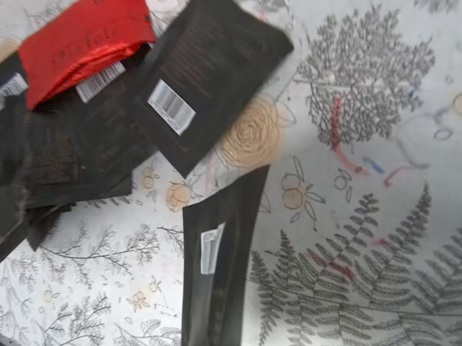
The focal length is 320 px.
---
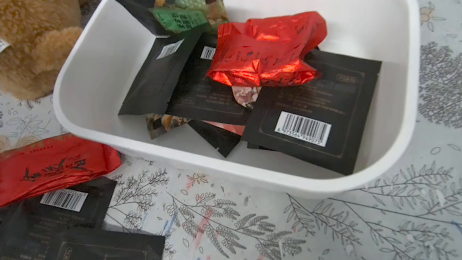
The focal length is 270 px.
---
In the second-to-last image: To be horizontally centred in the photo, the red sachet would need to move right.
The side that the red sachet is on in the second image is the left.
